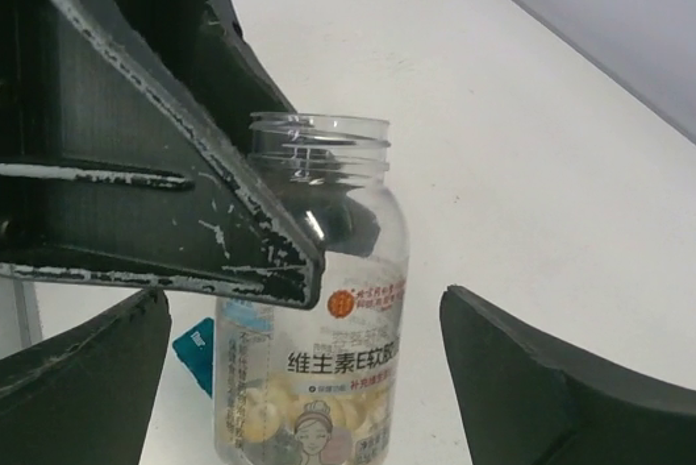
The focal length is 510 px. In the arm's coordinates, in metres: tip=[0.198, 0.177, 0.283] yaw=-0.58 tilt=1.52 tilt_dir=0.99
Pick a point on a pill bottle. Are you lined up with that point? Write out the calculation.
Pill bottle: pixel (304, 380)
Where the gripper would land if it went straight down: (306, 296)
Gap right in the image ≈ 0.000 m
Gap up in the image ≈ -0.031 m
Image right, in the arm's axes = (cos(yaw), sin(yaw)) = (cos(-0.58), sin(-0.58)) = (0.836, -0.548)
Image up, in the arm's axes = (-sin(yaw), cos(yaw)) = (0.548, 0.836)
Move = gap right · image right + gap up · image up = 0.000 · (0.836, -0.548) + (-0.031) · (0.548, 0.836) = (-0.017, -0.026) m
Goal = tip + move = (0.198, 0.177) + (-0.017, -0.026) = (0.181, 0.151) m
Length of the move = √((-0.017)² + (-0.026)²) = 0.031 m
Lined up (within 0.02 m)? 0.031 ≥ 0.02, so no
